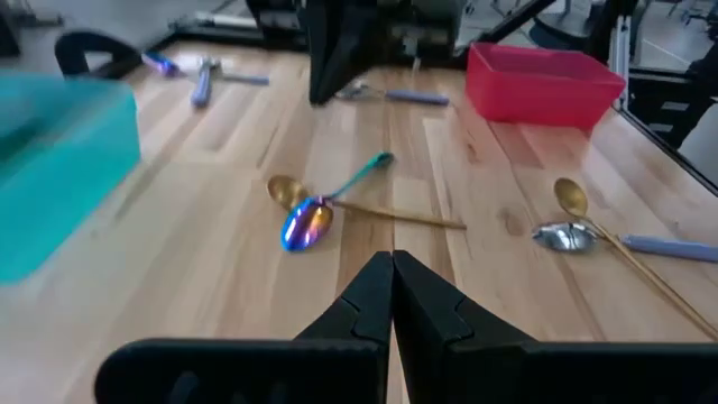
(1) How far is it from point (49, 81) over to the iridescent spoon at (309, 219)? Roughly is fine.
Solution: 0.28m
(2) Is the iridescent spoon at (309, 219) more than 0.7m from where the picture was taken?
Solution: No
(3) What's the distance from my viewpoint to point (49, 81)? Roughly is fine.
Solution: 0.33m
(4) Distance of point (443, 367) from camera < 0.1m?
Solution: Yes
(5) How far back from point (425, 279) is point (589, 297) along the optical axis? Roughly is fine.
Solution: 0.19m
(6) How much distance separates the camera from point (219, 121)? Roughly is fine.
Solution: 0.43m
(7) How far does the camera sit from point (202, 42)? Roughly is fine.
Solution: 0.63m
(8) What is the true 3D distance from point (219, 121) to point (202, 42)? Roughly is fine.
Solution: 0.30m
